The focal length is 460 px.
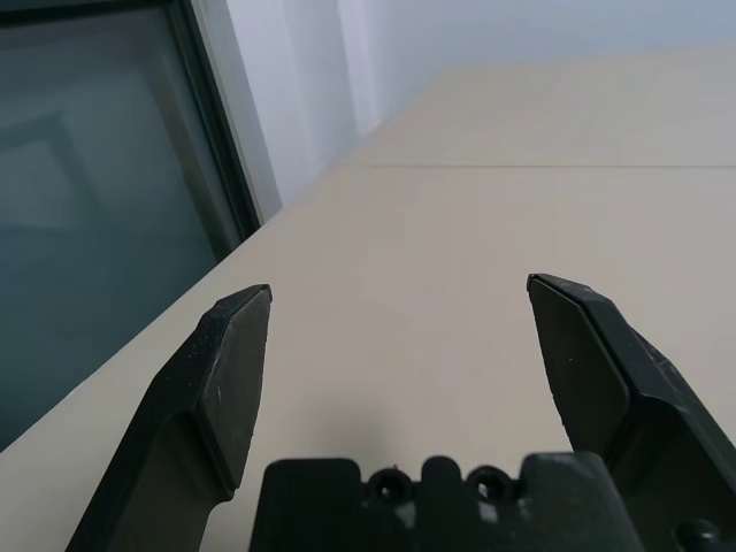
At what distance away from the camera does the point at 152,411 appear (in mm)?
75

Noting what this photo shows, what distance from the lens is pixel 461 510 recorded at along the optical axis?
0.056m

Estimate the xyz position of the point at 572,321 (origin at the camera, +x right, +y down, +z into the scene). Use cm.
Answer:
(4.4, 0.9, 10.0)

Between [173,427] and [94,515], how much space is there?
0.054 ft

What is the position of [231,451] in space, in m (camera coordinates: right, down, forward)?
(-0.028, 0.034, 0.088)

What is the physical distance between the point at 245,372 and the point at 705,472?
8.5 centimetres

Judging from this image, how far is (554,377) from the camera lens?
10.9cm

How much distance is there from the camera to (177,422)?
7.5 centimetres

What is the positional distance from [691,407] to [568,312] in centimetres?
3.4

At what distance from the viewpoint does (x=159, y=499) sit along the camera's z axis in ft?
0.229

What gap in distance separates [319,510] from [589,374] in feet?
0.202

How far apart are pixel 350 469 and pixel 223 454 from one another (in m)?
0.033

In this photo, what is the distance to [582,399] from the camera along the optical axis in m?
0.094

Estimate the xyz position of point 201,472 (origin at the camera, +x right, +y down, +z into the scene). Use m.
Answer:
(-0.031, 0.036, 0.082)

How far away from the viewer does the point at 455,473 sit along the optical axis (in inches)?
2.38

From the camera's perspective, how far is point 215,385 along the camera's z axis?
0.273 ft

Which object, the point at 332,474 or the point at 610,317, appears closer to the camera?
the point at 332,474

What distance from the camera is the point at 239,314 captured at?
0.335ft

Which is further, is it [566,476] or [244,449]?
[244,449]

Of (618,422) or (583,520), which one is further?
(618,422)
